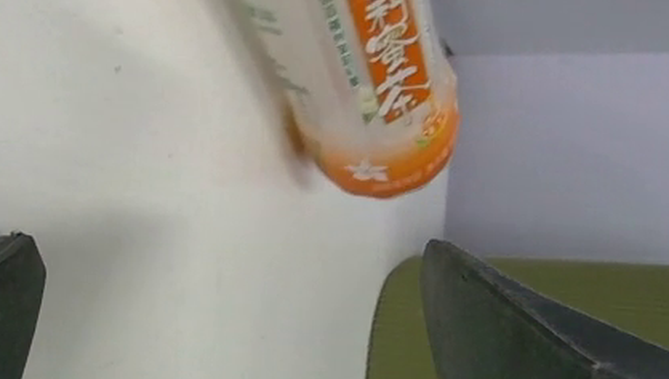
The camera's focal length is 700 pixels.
Say the depth of the spot at <32, 359>. Use cm.
15.5
Say the depth of the spot at <285, 157>. Use cm.
29.1
Say the depth of the spot at <463, 338>. Use cm.
12.0
